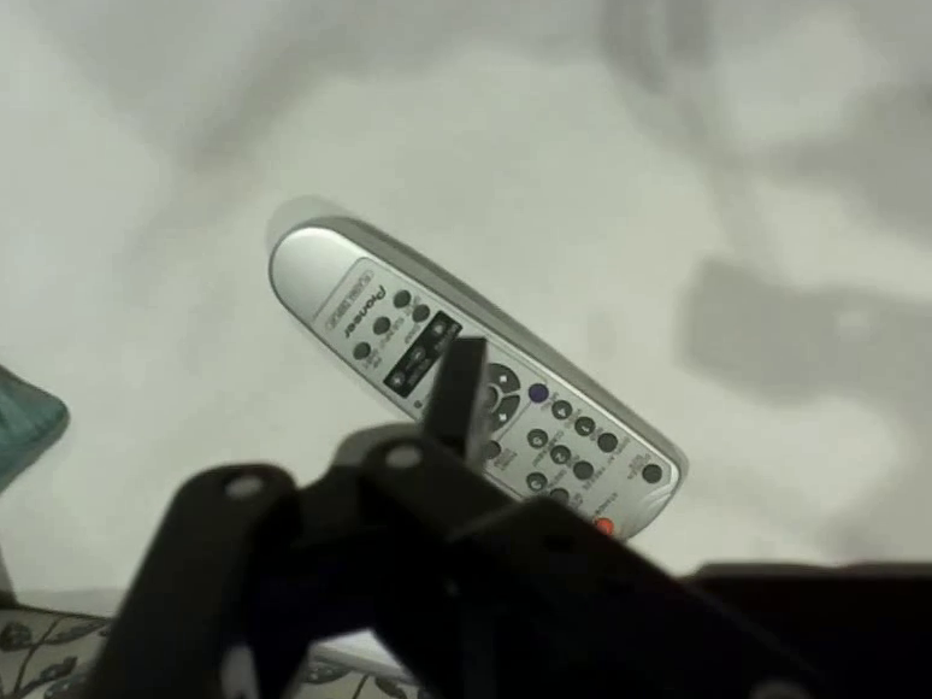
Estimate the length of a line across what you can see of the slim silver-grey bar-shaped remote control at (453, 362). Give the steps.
Real size ≈ 17.5 cm
Endpoints: (280, 227), (654, 519)
Size in pixels = √((654 - 280)² + (519 - 227)²) = 474 px
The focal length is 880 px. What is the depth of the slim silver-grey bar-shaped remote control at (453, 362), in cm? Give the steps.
Distance = focal length × real size / size in pixels = 880 × 17.5 / 474 = 32.5 cm
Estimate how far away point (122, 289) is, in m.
0.33
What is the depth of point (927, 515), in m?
0.34
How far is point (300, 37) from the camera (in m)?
0.31
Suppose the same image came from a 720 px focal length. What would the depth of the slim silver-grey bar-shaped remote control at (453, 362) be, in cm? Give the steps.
Distance = focal length × real size / size in pixels = 720 × 17.5 / 474 = 26.6 cm
